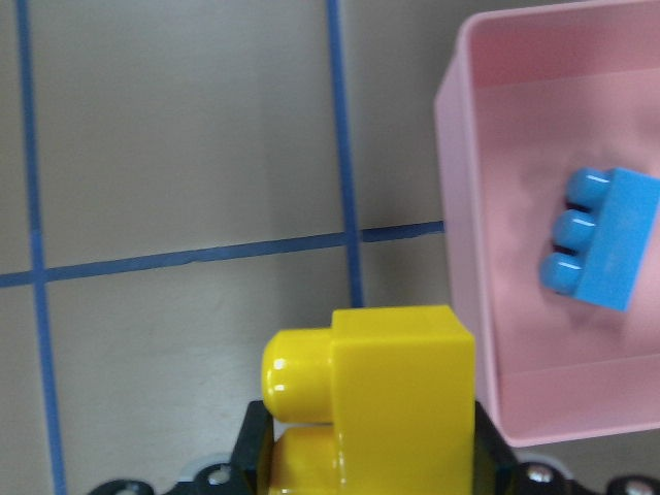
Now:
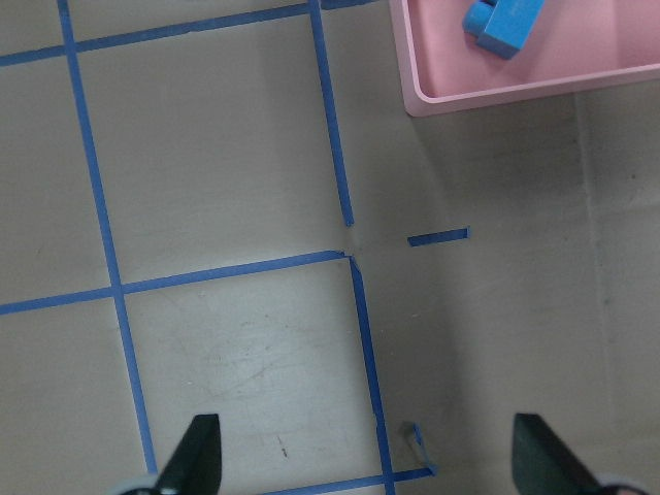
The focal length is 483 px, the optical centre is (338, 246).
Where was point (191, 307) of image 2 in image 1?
out of view
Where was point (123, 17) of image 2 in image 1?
[109, 240]
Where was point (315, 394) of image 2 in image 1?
out of view
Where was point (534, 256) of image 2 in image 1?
out of view
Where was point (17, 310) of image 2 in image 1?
out of view
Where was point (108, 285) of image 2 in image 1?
out of view
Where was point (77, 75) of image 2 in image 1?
[46, 308]
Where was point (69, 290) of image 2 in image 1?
out of view
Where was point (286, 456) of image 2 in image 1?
out of view
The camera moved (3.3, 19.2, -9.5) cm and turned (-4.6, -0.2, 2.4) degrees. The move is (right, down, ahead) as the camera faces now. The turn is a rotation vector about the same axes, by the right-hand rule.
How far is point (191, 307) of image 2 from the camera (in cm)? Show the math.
In image 1: out of view, so can't triangulate
Depth ≈ 49.0 cm
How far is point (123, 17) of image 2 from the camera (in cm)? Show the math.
In image 1: (109, 240)
Lens distortion: small
With the camera's turn undone = (109, 240) rotated by (4.6, 0.2, -2.4) degrees = (109, 211)
Parallax in y = 211 - 17 = 194 px
Pixels from centre = 211 - 246 = -35 px
Depth = (focal length · move down - pixels from centre · move ahead) / parallax = (483 · 19.2 - (-35) · (-9.5)) / 194 = (9273.6 - 332.5) / 194 = 8941.1 / 194 = 46.1 cm
